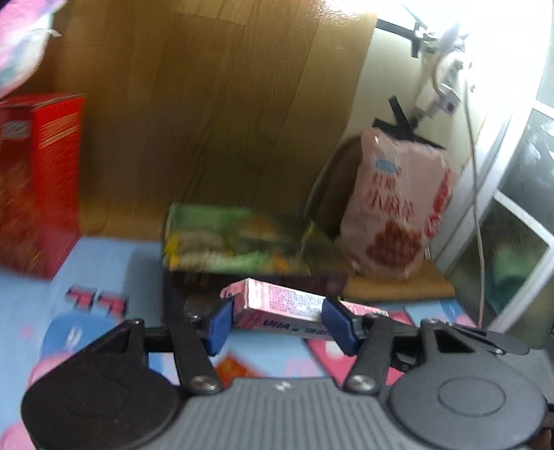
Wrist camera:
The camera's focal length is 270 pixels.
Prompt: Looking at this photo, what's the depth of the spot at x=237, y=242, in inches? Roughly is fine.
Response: approx. 11 in

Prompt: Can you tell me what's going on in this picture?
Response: A black gripper is at a pink package above a colourful tabletop, with an open container of assorted items, a red box and a pinkish bag behind it.

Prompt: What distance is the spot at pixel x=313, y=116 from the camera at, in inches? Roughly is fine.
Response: approx. 13 in

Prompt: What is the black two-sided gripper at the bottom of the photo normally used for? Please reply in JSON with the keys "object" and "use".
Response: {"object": "gripper", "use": "grasping and holding things"}

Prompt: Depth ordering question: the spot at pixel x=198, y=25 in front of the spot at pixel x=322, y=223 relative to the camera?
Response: yes

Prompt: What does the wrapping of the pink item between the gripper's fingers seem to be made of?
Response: Shiny, thin plastic

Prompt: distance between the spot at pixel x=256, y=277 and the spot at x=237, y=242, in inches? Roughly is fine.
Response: approx. 2 in

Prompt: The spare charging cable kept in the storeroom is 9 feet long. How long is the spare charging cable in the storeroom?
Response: The spare charging cable is 9 feet long.

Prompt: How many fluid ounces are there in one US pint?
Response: 16 fluid ounces

